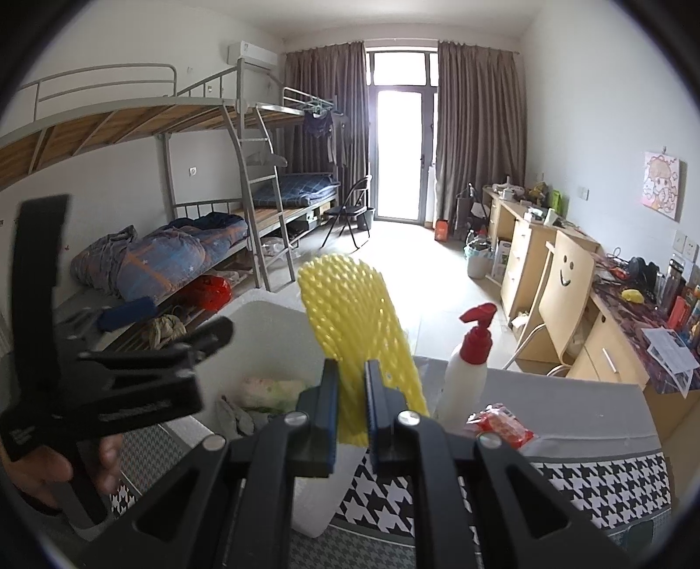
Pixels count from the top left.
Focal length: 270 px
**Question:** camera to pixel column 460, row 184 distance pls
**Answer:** That's 299cm.

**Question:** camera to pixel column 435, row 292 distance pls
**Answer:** That's 208cm.

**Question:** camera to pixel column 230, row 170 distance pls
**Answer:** That's 266cm.

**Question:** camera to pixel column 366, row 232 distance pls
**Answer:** That's 325cm.

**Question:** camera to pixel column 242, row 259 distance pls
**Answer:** That's 231cm.

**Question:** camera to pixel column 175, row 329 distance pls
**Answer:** That's 142cm.

